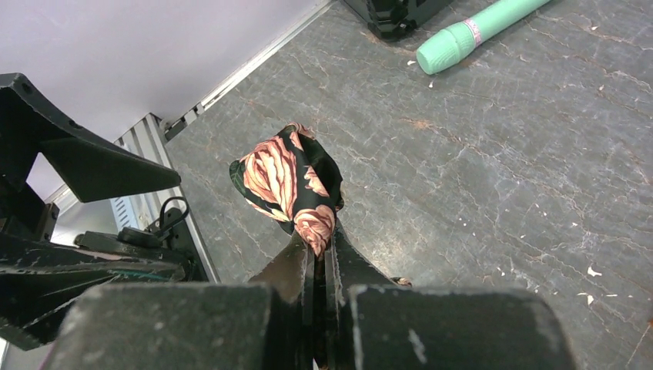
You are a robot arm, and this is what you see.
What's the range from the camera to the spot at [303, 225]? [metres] 0.109 m
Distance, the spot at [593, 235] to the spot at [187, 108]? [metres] 0.636 m
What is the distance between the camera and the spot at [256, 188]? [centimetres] 12.1 cm
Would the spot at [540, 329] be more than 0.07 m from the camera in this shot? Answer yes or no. No
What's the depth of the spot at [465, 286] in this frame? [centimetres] 34.1 cm
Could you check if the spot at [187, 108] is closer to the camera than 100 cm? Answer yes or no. Yes
